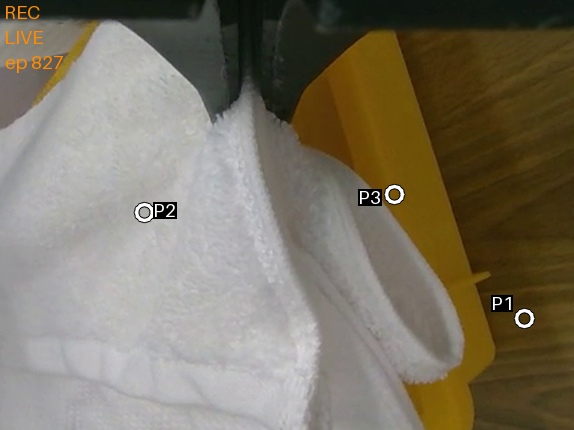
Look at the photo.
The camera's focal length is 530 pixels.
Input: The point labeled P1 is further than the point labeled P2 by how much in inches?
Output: 1.8 inches
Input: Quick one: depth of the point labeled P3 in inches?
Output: 7.2 inches
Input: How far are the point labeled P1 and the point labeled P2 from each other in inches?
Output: 5.9 inches
